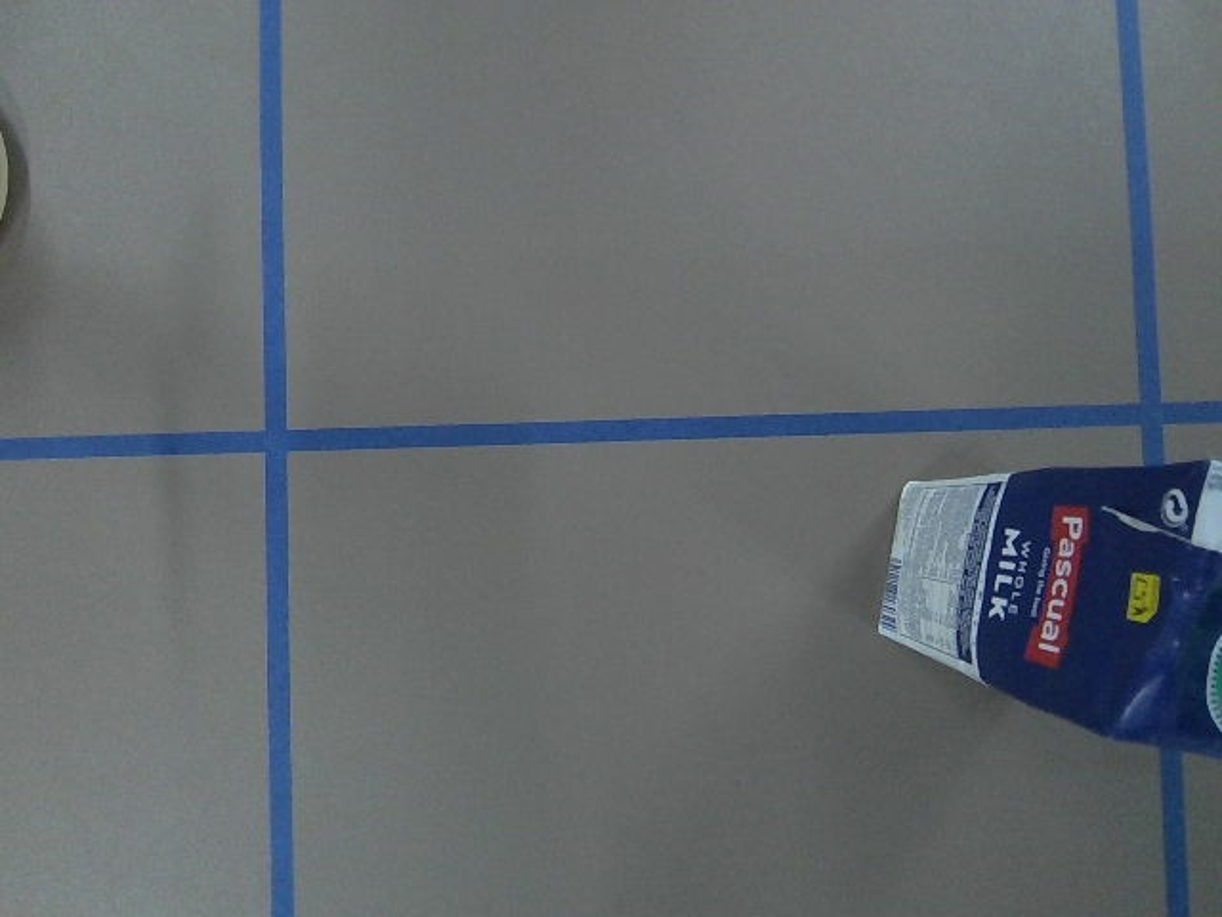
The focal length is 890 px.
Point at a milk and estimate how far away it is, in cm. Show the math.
Location: (1060, 602)
Opposite edges: (1050, 469), (1050, 713)
Size in the image = 713 − 469 = 244 px
Physical size ≈ 7.5 cm
Depth = focal length × physical size / size in the image = 890 × 7.5 / 244 = 27.4 cm
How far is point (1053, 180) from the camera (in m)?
0.41
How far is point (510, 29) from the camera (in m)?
0.42
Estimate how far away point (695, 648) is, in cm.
40.5
